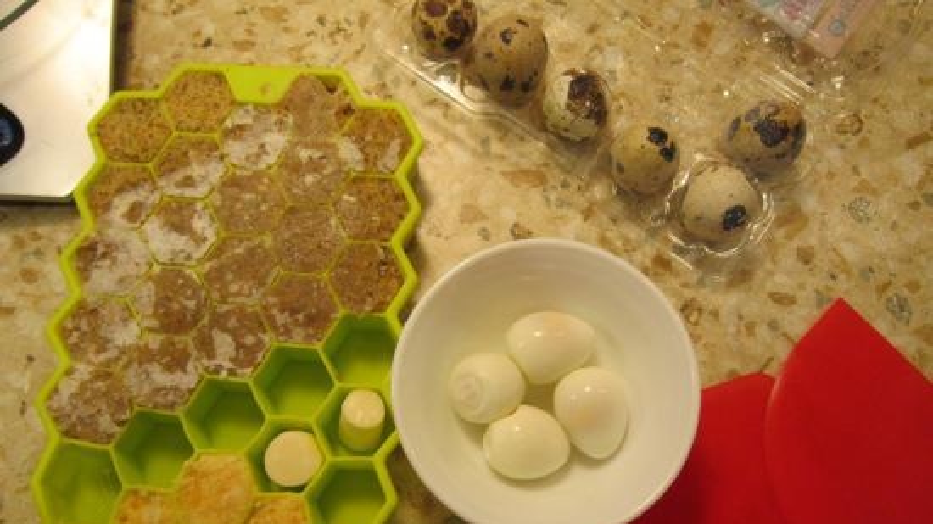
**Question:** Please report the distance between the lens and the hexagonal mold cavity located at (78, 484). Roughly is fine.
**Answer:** 378 millimeters

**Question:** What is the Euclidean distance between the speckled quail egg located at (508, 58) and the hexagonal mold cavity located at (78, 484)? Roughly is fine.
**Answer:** 205 millimeters

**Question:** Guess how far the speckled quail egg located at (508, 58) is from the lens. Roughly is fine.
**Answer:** 394 millimeters

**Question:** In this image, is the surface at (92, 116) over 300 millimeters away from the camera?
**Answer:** yes

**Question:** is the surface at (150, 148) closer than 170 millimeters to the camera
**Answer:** no

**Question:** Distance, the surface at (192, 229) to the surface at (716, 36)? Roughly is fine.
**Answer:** 209 millimeters

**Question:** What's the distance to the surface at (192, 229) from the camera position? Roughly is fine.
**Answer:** 388 millimeters

